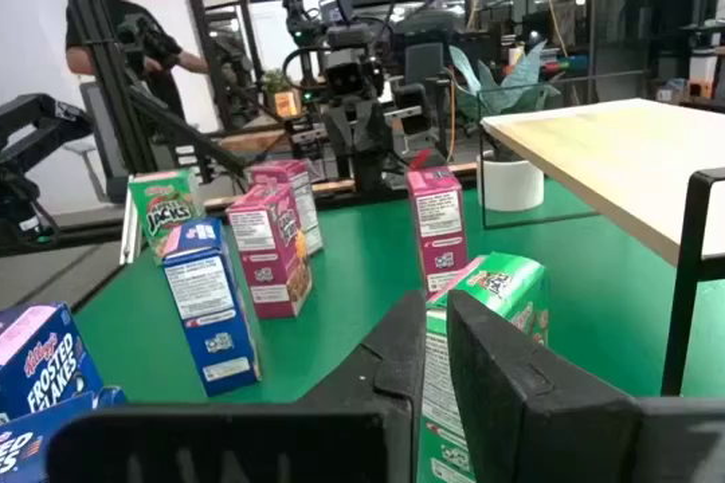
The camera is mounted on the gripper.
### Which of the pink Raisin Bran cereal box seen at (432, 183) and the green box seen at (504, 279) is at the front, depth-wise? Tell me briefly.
It's the green box.

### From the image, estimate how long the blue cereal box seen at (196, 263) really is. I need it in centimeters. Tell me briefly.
Probably 13.6 cm.

